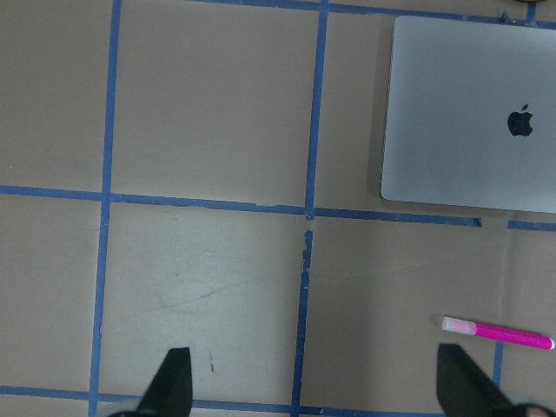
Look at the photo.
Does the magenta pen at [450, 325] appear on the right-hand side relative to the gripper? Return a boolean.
True
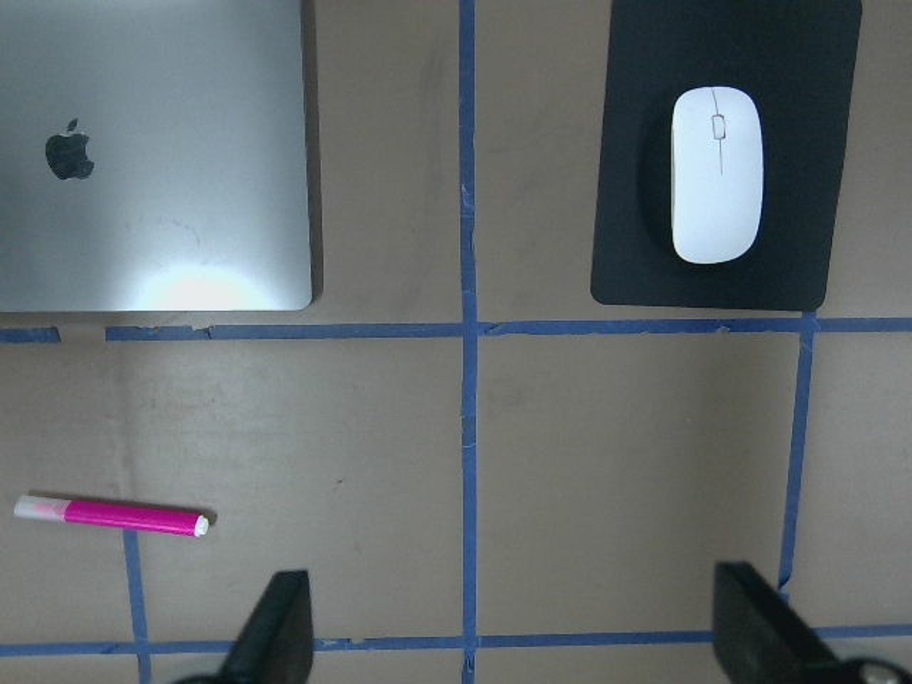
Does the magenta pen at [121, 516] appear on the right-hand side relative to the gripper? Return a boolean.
False
